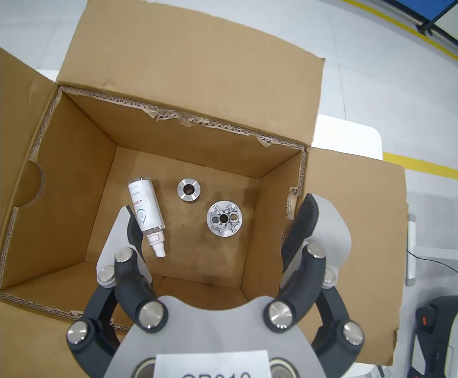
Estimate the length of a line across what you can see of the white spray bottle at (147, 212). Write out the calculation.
True size ~ 14.0 cm
Endpoints: (137, 179), (160, 257)
Size in pixels = sqrt((160 - 137)**2 + (257 - 179)**2) = 81 px
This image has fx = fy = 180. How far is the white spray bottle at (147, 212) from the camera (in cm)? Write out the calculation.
Distance from the camera = focal length * true size / size in pixels = 180 * 14.0 / 81 = 31.1 cm
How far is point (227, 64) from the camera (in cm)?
22.5
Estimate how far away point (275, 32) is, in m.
1.230
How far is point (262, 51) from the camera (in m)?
0.231
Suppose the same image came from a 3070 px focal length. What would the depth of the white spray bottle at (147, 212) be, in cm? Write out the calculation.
Distance from the camera = focal length * true size / size in pixels = 3070 * 14.0 / 81 = 530.6 cm
